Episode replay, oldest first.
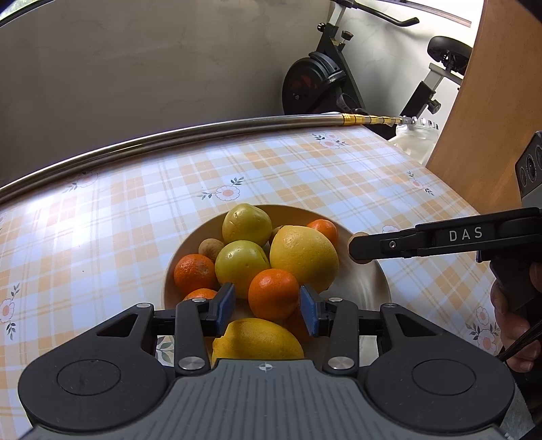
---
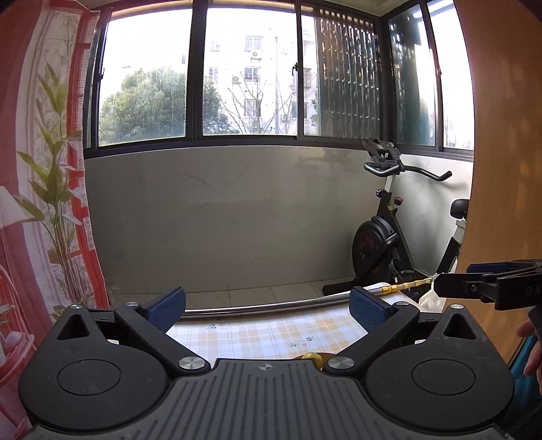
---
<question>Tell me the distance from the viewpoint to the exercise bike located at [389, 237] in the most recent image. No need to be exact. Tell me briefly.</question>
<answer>1319 mm or so.</answer>
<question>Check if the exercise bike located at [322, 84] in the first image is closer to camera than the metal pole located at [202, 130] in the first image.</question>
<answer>No.</answer>
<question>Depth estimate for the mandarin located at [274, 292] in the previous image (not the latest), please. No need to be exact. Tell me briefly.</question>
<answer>154 mm from the camera.</answer>
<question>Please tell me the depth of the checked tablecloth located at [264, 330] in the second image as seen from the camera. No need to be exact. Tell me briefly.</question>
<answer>Looks like 629 mm.</answer>
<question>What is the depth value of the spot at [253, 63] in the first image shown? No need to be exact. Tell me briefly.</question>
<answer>Somewhere near 1232 mm.</answer>
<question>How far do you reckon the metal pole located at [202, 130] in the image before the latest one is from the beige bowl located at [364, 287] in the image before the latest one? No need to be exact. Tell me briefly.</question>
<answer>344 mm</answer>
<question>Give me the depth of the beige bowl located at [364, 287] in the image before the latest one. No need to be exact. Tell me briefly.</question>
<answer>Its depth is about 226 mm.</answer>
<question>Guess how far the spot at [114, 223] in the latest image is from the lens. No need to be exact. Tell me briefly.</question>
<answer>Estimated at 1467 mm.</answer>
